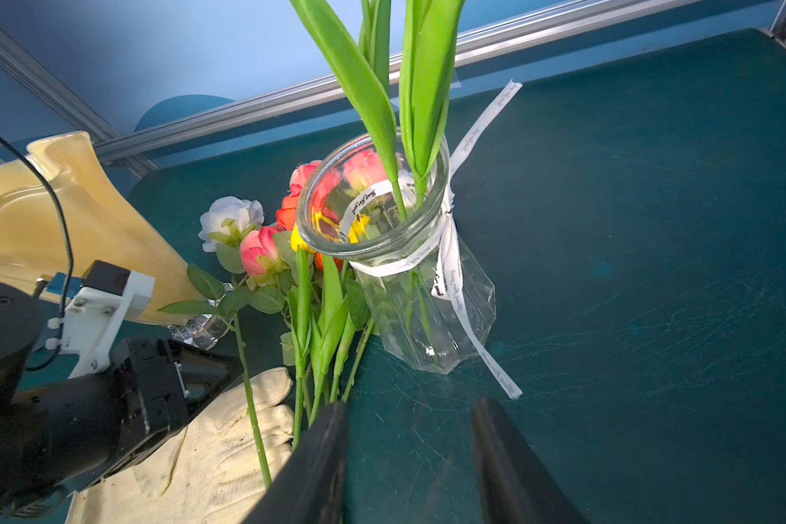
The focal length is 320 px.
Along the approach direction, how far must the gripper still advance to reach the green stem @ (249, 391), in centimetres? 15.8 cm
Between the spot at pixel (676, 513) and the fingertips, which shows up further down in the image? the spot at pixel (676, 513)
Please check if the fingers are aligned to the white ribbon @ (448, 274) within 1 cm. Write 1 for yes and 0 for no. 0
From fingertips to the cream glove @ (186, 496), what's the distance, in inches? 13.3 in
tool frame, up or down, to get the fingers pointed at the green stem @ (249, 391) down
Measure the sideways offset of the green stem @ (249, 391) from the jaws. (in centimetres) left by 15.5 cm
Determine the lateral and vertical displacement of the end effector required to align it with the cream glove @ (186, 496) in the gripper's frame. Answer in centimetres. left by 20.6 cm, then down by 24.6 cm
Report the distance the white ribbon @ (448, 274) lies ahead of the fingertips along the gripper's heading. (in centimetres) 11.5 cm
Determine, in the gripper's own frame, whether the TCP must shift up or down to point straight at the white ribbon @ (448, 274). down
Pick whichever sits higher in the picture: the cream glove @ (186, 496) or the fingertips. the fingertips
